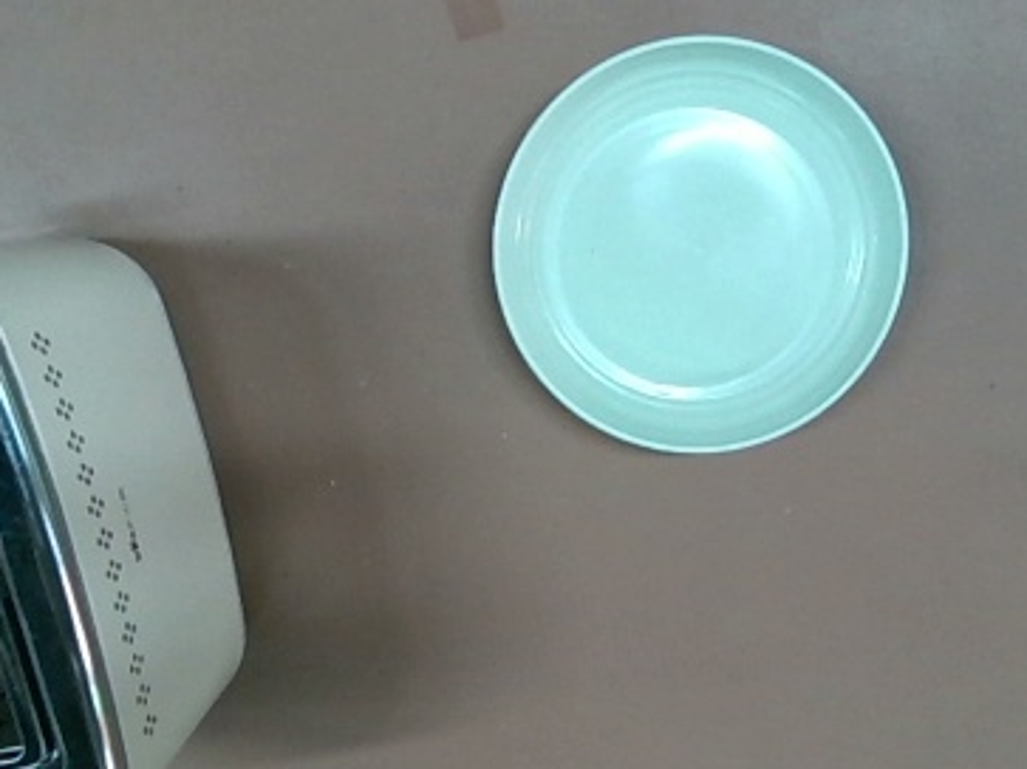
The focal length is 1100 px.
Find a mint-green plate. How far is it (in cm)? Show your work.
Location: (703, 213)
Endpoints: (493, 244), (906, 244)
Size in pixels = 906 - 493 = 413 px
Physical size ~ 19.9 cm
Depth = focal length * physical size / size in pixels = 1100 * 19.9 / 413 = 53.0 cm
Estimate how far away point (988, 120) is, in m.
0.537
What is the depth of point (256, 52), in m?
0.535
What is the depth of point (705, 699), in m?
0.588
